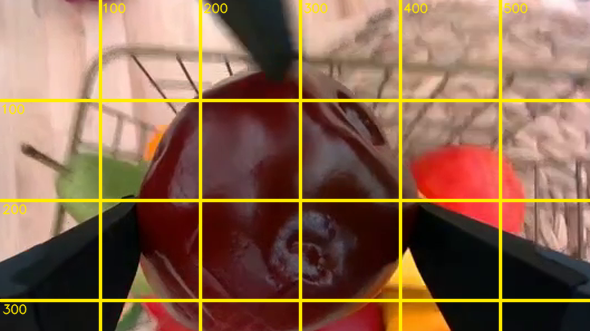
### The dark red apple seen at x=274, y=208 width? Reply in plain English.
Approximately 7.1 centimetres.

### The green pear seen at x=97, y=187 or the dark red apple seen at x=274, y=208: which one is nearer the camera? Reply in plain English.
Pretty sure it's the dark red apple.

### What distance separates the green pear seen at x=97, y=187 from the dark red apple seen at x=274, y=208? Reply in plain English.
I get 11.5 centimetres.

